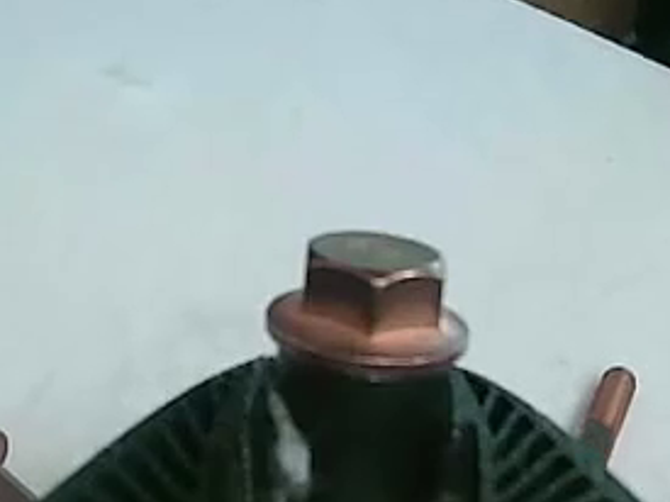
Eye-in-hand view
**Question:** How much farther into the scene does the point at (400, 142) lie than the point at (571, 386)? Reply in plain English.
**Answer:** Approximately 9.5 centimeters.

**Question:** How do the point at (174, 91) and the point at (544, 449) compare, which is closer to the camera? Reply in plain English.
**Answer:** That's the point at (544, 449).

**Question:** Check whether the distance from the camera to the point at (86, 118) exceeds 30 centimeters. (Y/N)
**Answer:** Y

